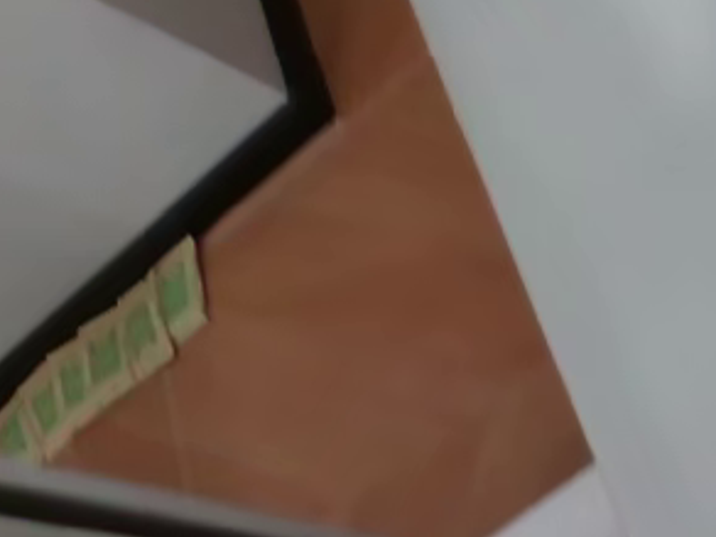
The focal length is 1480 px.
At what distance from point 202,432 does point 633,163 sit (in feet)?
4.230

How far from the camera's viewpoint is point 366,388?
1.438 m

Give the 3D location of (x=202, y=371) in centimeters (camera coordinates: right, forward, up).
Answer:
(-16.5, 161.2, -10.9)

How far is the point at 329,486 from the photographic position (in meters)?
1.435

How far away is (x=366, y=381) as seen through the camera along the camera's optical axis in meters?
1.440

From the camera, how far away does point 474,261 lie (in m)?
1.390

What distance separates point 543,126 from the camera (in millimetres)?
350

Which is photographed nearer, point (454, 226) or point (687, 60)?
point (687, 60)

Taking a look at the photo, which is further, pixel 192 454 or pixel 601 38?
pixel 192 454

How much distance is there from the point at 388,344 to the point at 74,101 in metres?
0.400

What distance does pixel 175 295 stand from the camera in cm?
167.4

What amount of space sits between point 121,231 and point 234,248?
0.145m

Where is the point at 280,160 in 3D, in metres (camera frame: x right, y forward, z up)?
(-0.084, 1.623, 0.118)

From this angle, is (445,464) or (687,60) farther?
(445,464)

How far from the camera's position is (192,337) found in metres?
1.640

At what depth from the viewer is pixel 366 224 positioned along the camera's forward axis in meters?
1.502

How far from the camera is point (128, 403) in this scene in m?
1.685

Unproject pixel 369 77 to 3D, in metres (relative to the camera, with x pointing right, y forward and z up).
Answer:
(0.011, 1.568, 0.203)

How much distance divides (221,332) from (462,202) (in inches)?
13.13

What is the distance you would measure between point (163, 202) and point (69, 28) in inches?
11.49

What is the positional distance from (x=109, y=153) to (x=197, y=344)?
227mm
